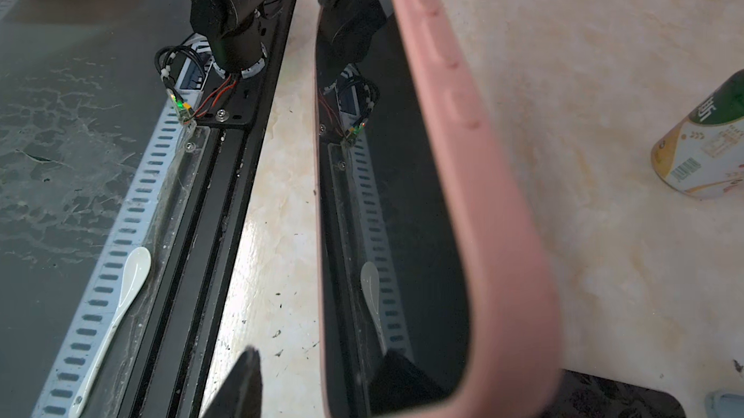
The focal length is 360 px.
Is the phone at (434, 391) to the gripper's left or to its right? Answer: right
